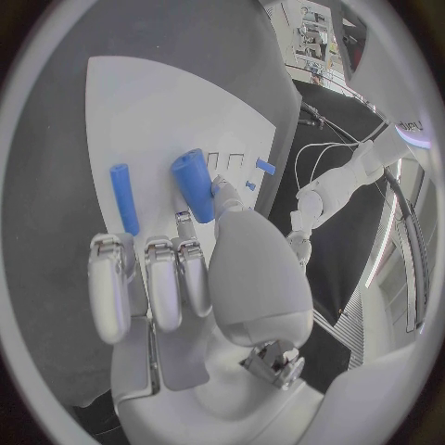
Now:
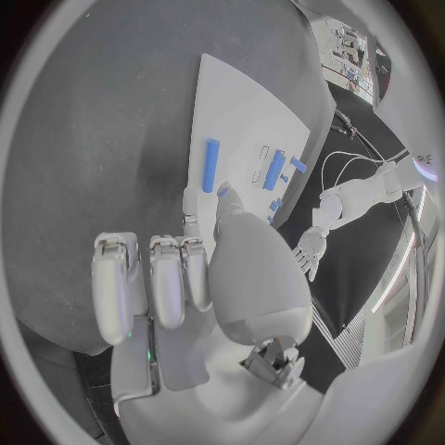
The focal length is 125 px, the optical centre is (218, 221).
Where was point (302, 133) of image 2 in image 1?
[267, 129]
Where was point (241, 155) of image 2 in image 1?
hidden
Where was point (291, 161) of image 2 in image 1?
[257, 165]
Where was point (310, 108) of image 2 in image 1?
[272, 100]
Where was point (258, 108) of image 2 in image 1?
[194, 102]
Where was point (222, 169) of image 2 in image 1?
[151, 197]
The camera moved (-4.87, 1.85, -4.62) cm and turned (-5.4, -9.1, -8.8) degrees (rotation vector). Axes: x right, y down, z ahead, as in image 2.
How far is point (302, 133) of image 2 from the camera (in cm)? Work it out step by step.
Same point in image 1: (267, 129)
Lens distortion: too large to triangulate
Depth ≈ 26.9 cm
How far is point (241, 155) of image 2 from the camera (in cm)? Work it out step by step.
Same point in image 1: hidden, so can't triangulate
Depth ≈ 17.3 cm
